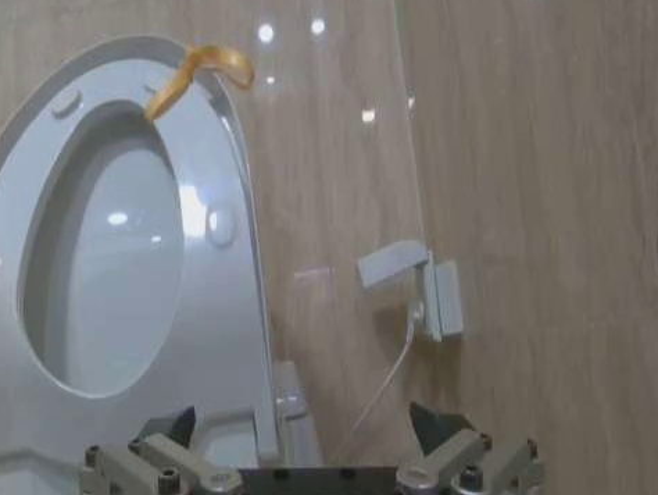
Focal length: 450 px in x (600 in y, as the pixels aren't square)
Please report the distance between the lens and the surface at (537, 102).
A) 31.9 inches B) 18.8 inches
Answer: B
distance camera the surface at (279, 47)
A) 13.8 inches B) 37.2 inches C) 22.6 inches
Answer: B
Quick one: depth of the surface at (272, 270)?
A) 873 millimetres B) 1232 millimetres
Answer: A
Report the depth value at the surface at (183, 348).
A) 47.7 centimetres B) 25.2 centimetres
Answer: A
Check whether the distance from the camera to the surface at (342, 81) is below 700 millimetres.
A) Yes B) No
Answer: B
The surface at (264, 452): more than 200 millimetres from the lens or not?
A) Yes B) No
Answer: A
